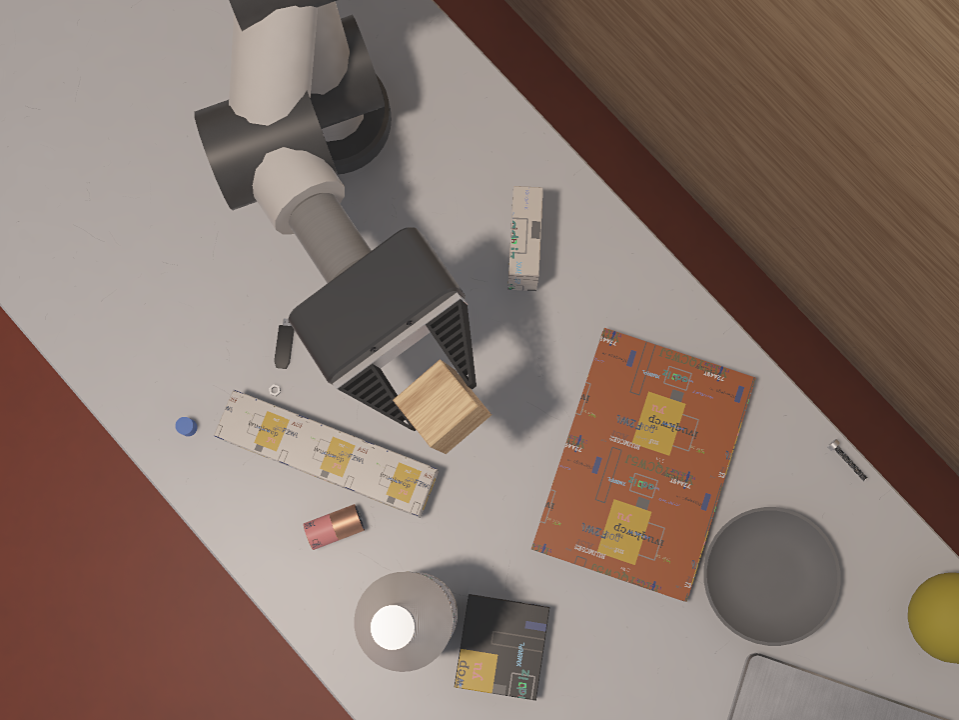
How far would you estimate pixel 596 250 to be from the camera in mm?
1261

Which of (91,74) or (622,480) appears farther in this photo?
(91,74)

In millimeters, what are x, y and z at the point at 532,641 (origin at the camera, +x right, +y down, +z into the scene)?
(47, 249, 1176)

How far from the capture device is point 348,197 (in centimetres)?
127.1

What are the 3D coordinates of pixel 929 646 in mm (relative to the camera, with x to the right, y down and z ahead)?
(391, 249, 1151)

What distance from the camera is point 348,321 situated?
1001 millimetres

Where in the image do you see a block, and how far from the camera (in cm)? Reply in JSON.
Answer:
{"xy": [442, 407], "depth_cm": 97.3}

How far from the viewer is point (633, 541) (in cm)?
119.9

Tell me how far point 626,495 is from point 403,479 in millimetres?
204

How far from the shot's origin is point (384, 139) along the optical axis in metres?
1.262

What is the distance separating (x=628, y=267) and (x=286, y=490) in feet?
1.258

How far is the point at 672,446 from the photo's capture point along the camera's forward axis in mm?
1212

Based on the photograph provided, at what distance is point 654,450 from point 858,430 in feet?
2.549

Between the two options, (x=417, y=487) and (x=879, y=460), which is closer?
(x=417, y=487)

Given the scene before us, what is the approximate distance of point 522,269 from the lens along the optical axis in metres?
1.189

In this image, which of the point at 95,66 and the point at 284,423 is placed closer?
the point at 284,423

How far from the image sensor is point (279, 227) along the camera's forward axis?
1.050m

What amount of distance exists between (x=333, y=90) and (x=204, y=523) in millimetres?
411
